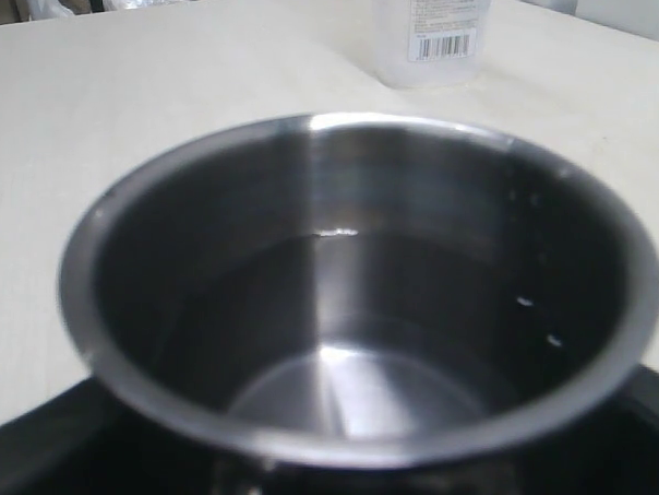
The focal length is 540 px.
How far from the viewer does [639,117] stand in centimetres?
28.8

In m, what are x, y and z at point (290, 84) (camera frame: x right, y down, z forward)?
(-0.025, -0.105, 0.342)

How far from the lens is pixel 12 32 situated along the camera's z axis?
45.4cm

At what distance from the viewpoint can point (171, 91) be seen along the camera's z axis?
33.7 cm

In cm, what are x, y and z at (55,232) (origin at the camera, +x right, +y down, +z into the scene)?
(-10.9, -0.6, 21.7)

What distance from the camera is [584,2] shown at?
43.8 cm

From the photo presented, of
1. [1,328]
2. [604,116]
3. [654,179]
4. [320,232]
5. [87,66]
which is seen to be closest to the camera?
[320,232]

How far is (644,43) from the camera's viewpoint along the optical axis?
38.8cm

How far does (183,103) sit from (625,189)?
0.241 meters

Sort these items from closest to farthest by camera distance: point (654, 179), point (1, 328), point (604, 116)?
point (1, 328)
point (654, 179)
point (604, 116)

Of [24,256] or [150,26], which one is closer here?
[24,256]

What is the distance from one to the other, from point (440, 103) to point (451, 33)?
40 millimetres

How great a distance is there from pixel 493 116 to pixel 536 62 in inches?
3.94

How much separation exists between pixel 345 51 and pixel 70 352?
11.86 inches

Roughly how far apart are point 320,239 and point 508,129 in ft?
0.618

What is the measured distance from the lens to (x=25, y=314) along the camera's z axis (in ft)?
0.591

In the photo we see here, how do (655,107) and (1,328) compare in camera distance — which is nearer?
(1,328)

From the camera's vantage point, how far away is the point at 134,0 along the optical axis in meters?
2.730

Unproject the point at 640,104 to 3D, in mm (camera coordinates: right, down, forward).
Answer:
(176, -81, 301)

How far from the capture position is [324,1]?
0.523 meters

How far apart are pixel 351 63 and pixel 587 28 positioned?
0.201 metres

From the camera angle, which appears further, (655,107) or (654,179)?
(655,107)

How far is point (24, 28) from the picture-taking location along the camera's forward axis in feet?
1.519
